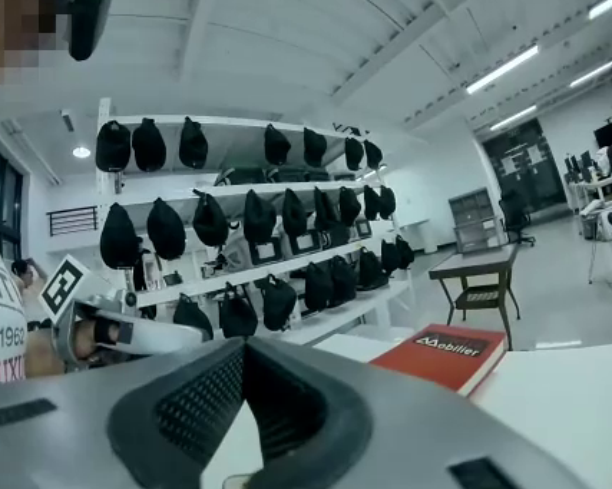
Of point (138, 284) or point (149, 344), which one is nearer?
point (149, 344)

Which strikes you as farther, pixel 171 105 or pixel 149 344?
pixel 171 105

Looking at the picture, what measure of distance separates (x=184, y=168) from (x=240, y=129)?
0.534 meters

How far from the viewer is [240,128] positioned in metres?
1.077

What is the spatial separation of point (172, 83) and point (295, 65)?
127.7 centimetres

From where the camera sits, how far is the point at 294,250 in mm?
1310

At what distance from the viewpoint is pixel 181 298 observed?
2.354 feet

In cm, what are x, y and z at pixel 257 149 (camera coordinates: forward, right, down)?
(135.4, -31.2, -64.4)

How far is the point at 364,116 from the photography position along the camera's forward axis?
10.304 ft

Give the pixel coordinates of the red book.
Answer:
(439,356)

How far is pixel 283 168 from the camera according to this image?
4.539ft

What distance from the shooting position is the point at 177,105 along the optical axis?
175.3cm

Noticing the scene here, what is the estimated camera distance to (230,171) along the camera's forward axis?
1.132m

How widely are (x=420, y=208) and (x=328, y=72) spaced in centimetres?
358.4

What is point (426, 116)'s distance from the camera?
339.0 centimetres

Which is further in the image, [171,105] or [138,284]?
[171,105]

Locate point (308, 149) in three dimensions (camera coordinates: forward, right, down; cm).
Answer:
(129.4, 3.5, -58.9)

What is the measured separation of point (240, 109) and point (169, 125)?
1771 mm
